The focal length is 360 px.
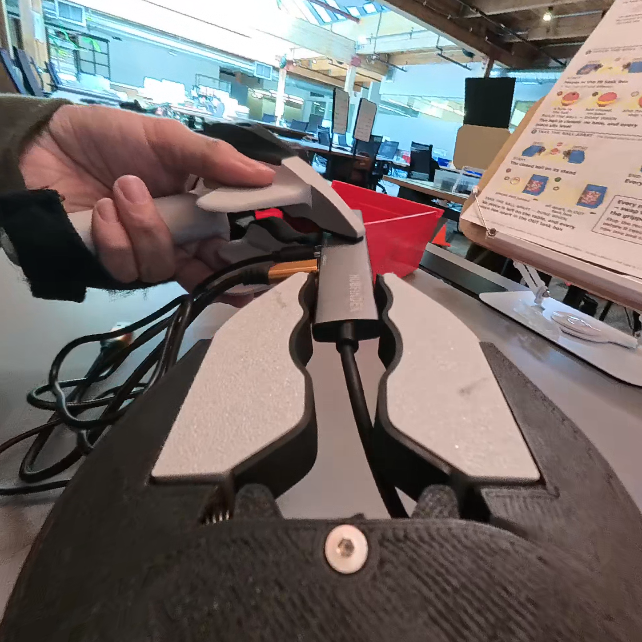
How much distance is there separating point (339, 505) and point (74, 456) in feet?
0.431

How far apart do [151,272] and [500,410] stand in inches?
7.17

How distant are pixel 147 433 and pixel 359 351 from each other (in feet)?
0.879

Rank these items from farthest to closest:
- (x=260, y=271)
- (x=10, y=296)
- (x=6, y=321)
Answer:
(x=10, y=296)
(x=6, y=321)
(x=260, y=271)

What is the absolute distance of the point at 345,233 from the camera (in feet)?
0.523

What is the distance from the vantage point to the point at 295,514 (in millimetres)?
186

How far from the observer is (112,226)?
17.7 cm

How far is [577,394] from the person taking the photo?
0.327 m

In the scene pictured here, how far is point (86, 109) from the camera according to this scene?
0.582 feet

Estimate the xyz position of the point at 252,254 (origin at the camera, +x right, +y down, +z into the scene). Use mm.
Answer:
(-37, -39, 206)

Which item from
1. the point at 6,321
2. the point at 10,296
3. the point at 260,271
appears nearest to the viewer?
the point at 260,271

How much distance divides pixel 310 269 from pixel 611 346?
0.470 m

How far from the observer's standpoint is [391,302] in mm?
108

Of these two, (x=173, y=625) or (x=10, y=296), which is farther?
(x=10, y=296)

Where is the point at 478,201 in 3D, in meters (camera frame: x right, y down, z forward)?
(0.211, -0.160, 0.448)

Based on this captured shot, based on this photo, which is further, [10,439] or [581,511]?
[10,439]

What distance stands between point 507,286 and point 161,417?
0.639 metres

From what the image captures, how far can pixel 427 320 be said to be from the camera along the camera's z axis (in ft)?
0.325

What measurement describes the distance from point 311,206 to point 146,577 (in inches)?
5.76

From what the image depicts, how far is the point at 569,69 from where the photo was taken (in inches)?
16.86

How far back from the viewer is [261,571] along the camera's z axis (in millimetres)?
51

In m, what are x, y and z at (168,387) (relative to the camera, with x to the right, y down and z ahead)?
(-0.033, 0.014, 0.084)
